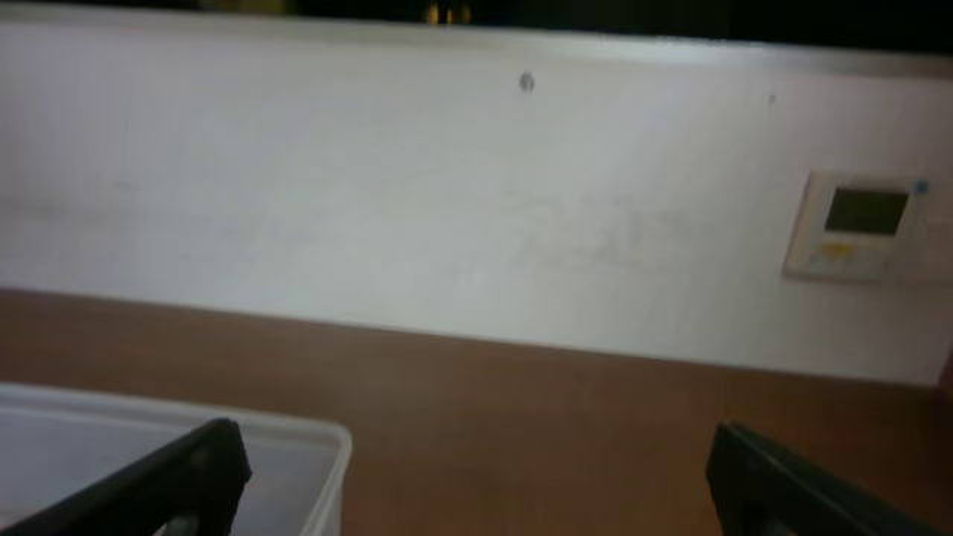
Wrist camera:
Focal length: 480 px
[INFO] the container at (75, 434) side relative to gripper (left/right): left
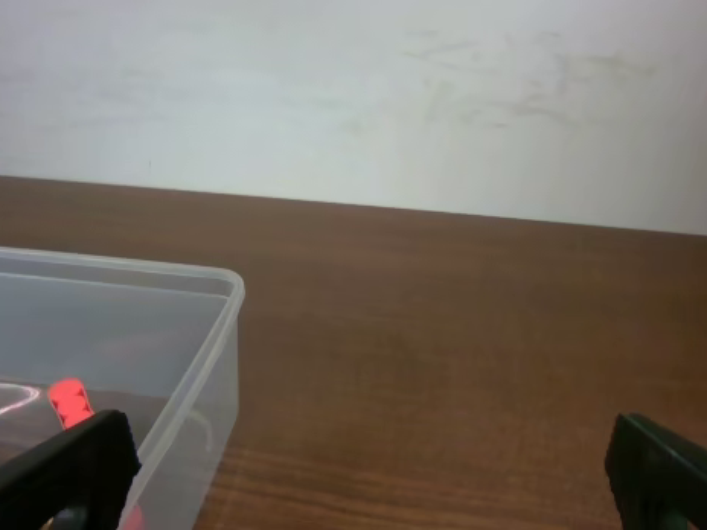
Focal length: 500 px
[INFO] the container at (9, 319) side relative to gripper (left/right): left
